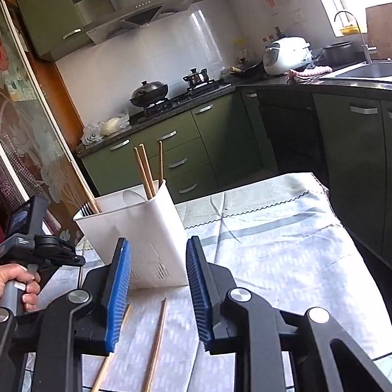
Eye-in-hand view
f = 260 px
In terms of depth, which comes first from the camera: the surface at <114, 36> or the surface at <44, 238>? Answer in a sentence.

That would be the surface at <44, 238>.

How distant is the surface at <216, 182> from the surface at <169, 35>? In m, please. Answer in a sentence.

They're about 1.4m apart.

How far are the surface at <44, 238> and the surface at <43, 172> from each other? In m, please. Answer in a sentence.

I'd say 1.1m.

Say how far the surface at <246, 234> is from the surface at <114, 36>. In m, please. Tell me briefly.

Best guess: 2.2m.

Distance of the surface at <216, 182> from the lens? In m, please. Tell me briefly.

2.1m, roughly.

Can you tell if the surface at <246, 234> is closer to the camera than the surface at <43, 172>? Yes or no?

Yes.

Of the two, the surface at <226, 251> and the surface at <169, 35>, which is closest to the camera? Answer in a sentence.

The surface at <226, 251> is the nearer one.

